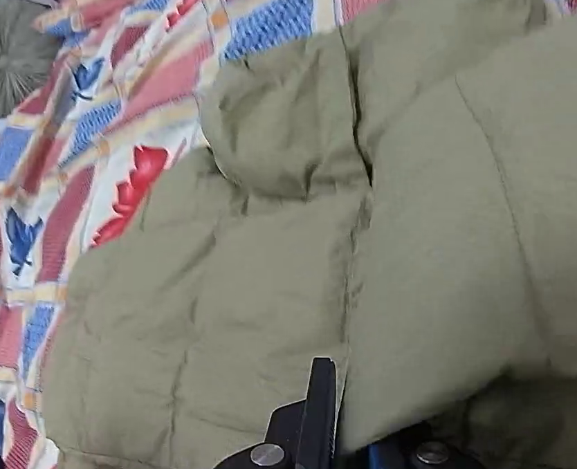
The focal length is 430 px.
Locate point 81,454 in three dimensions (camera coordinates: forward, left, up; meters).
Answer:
(0.253, 0.155, -0.152)

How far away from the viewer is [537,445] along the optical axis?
11.3cm

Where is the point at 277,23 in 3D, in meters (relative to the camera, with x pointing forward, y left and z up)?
(0.374, 0.015, 0.201)

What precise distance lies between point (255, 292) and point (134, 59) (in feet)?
1.467

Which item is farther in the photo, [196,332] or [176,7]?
[176,7]

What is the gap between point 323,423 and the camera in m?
0.083

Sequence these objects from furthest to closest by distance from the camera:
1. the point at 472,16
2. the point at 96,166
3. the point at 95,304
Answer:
the point at 96,166 > the point at 95,304 > the point at 472,16

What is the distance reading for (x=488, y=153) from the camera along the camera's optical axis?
0.104 m

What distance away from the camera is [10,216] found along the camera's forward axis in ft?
1.896

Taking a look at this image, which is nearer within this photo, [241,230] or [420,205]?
[420,205]

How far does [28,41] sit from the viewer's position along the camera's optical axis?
0.819 m

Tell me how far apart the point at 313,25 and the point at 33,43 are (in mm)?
850

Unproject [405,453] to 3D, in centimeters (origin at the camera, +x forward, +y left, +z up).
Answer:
(7.4, -2.2, -4.3)

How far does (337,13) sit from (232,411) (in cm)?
31.8

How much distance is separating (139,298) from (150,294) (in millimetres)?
12

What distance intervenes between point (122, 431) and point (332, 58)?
0.827 ft

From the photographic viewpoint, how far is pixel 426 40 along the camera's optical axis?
17.9 cm

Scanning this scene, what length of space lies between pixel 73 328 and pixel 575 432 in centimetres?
34.2

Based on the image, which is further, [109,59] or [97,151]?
[109,59]

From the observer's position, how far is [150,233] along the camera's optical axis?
0.299 metres

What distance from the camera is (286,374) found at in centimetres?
18.1

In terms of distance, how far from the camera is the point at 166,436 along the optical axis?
209 millimetres

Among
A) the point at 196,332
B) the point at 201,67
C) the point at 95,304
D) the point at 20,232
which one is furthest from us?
the point at 20,232
